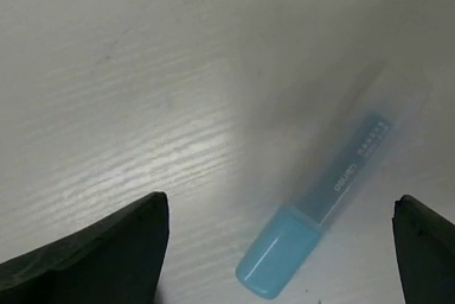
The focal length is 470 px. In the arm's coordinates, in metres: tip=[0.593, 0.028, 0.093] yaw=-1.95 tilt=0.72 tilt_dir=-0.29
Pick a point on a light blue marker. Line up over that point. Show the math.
Light blue marker: pixel (301, 222)
Going straight down, the gripper lands at: (297, 163)
Offset right in the image: about 0.003 m
Offset up in the image: about -0.025 m
Image right, in the arm's axes = (cos(yaw), sin(yaw)) = (cos(-1.95), sin(-1.95)) = (-0.370, -0.929)
Image up, in the arm's axes = (-sin(yaw), cos(yaw)) = (0.929, -0.370)
Move = offset right * image right + offset up * image up = 0.003 * (-0.370, -0.929) + (-0.025) * (0.929, -0.370) = (-0.024, 0.006) m
Goal = tip + move = (0.593, 0.028) + (-0.024, 0.006) = (0.569, 0.034) m
Length of the move = sqrt((-0.024)^2 + 0.006^2) = 0.025 m
Lined up to begin with (within 0.02 m)? 0.025 >= 0.02, so no
